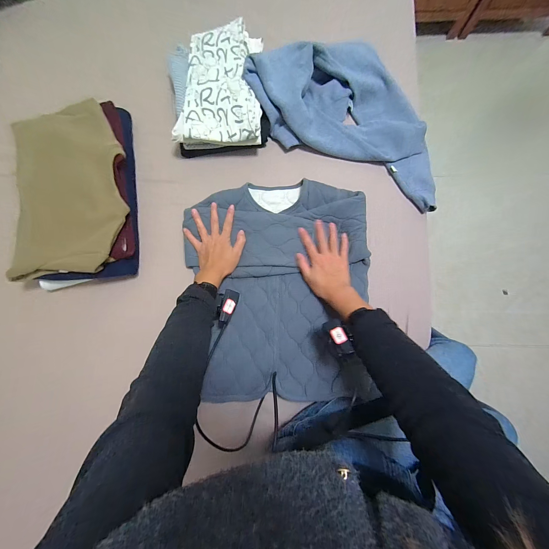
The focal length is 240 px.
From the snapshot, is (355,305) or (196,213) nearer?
(355,305)

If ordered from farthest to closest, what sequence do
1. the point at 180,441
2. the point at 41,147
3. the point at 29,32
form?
the point at 29,32, the point at 41,147, the point at 180,441

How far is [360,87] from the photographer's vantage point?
0.569 meters

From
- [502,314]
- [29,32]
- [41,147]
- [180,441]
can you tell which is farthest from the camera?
[502,314]

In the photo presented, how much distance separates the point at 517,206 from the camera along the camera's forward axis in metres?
1.051

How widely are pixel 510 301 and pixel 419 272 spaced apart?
81.6cm

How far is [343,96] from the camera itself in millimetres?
557

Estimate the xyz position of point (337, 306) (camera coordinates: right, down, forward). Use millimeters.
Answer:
(120, 62, 455)

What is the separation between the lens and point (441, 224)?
1.155 m

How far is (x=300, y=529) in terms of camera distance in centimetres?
18.4

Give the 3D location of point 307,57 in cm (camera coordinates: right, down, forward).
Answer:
(7.5, -49.6, 54.9)

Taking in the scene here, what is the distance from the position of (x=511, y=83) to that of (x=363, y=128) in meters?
1.484

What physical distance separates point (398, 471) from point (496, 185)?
1.277 m

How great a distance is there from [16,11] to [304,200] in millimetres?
948

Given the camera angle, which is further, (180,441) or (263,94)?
(263,94)

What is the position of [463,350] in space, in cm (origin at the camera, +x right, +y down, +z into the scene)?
(40.3, 16.1, 51.0)

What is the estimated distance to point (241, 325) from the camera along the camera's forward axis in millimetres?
511

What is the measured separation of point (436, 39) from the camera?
1.197 meters

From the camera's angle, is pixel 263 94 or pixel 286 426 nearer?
pixel 286 426

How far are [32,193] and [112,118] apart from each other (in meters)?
0.242

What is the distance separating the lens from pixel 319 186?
0.537 meters

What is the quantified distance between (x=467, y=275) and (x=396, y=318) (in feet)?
2.709

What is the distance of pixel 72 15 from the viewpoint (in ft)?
2.096
